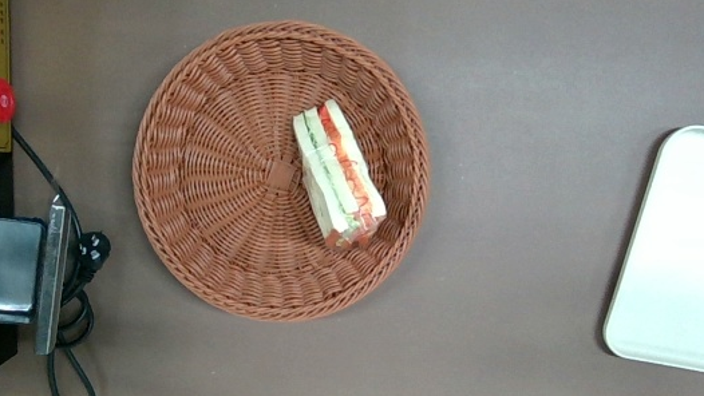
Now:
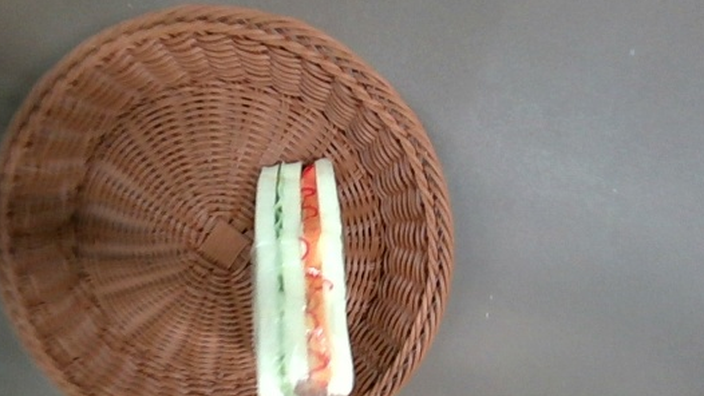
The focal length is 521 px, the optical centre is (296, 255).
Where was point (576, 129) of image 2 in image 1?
[477, 41]
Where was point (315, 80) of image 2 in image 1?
[311, 53]
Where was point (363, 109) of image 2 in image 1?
[344, 60]
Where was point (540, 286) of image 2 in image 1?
[489, 148]
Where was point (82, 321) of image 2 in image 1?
[201, 253]
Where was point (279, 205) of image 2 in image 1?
[310, 132]
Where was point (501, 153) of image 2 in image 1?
[436, 70]
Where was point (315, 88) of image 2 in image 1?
[312, 59]
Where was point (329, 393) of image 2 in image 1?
[374, 216]
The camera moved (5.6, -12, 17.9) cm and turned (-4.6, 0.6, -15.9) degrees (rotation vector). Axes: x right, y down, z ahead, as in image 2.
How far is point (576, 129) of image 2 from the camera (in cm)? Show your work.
Match in image 1: (477, 41)
Lens distortion: small
With the camera's turn undone = (477, 41) rotated by (4.6, -0.6, 15.9) degrees = (536, 52)
Disparity in y = 52 − 129 = -77 px
Pixels from centre = 52 − 255 = -203 px
Depth = (focal length × move down − pixels from centre × move ahead) / disparity = (521 × (-12) − (-203) × 17.9) / (-77) = (-6252 − (-3633.7)) / (-77) = -2618.3 / (-77) = 34.0 cm
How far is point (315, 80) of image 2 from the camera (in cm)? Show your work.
Match in image 1: (311, 53)
Lens distortion: small
With the camera's turn undone = (311, 53) rotated by (4.6, -0.6, 15.9) degrees = (369, 16)
Disparity in y = 16 − 80 = -64 px
Pixels from centre = 16 − 255 = -239 px
Depth = (focal length × move down − pixels from centre × move ahead) / disparity = (521 × (-12) − (-239) × 17.9) / (-64) = (-6252 − (-4278.1)) / (-64) = -1973.9 / (-64) = 30.8 cm
